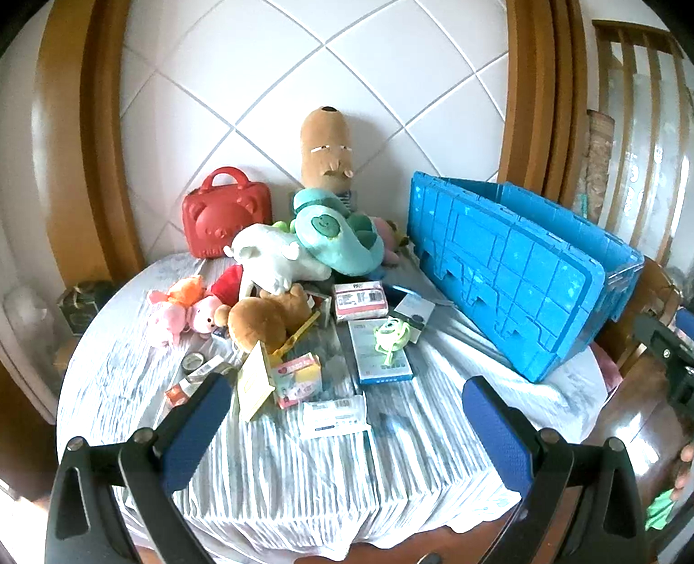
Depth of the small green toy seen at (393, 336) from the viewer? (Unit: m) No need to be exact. 0.50 m
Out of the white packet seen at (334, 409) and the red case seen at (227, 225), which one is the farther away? The red case
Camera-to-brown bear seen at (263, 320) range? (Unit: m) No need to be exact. 0.49 m
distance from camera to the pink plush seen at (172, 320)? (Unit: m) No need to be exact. 0.50 m
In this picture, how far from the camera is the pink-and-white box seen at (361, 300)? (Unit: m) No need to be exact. 0.60 m
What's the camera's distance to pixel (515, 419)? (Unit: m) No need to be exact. 0.07 m
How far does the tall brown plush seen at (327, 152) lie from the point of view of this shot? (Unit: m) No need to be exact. 0.75 m
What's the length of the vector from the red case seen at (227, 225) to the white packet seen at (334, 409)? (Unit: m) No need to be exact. 0.64 m
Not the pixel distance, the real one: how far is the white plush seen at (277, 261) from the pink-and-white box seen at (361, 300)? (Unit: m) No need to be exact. 0.20 m
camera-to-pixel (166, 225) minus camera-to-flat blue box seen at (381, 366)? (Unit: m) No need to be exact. 0.38 m
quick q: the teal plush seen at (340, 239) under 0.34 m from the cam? No
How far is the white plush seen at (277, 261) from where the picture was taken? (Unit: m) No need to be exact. 0.55 m
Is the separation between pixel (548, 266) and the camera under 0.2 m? No
